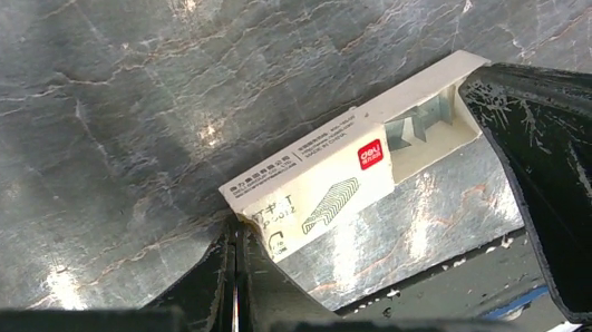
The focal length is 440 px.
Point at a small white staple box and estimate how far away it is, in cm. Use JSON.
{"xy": [308, 188], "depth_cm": 13.4}
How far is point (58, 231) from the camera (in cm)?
12.6
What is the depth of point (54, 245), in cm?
12.7
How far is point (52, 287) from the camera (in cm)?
13.4
